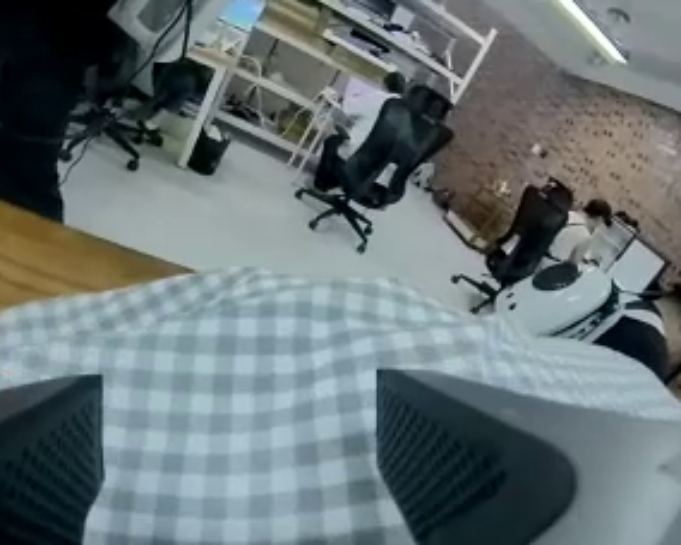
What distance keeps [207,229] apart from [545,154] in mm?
4004

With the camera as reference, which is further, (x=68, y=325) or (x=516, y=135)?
(x=516, y=135)

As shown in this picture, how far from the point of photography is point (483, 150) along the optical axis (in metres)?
4.808

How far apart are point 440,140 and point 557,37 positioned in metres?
2.799

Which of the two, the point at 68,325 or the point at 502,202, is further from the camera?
the point at 502,202

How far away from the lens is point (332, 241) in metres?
2.330

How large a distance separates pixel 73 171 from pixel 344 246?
1.667 meters

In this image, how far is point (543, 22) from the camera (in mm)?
3233

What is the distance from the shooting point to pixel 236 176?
224.7 centimetres

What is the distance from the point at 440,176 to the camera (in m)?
5.334

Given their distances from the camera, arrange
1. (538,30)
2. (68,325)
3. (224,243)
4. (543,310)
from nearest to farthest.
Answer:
(68,325) < (543,310) < (224,243) < (538,30)

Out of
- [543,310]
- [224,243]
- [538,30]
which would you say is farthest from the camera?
[538,30]

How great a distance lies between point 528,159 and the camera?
13.714ft

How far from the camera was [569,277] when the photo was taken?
3.855ft

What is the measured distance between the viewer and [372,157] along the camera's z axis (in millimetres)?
2112

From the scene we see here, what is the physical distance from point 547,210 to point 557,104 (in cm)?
243.8

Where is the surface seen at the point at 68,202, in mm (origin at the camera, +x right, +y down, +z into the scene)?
(-1105, -256, 1177)

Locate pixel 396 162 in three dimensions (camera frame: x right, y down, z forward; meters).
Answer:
(0.354, -0.648, 2.139)

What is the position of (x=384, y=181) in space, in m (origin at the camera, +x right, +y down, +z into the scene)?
(0.283, -0.548, 2.200)

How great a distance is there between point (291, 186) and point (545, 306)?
1957 millimetres

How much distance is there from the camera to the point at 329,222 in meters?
2.537

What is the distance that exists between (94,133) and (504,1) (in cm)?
398.0
